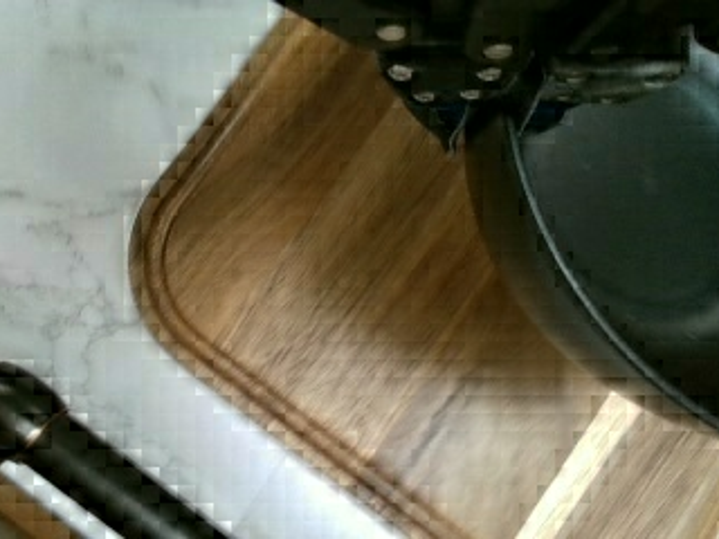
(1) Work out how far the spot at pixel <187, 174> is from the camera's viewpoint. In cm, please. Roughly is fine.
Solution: 31 cm
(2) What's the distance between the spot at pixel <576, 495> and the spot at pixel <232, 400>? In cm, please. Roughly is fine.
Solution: 16 cm
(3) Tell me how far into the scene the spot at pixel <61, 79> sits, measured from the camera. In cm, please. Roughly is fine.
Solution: 32 cm
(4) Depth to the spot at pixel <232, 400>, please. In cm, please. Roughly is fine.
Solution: 30 cm
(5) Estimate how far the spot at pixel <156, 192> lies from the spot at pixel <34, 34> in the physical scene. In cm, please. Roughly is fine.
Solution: 10 cm
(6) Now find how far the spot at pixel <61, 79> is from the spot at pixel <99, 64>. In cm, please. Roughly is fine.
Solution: 2 cm
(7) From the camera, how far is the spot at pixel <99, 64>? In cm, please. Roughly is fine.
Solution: 33 cm
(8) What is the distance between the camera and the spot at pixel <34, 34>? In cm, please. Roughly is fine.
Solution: 32 cm
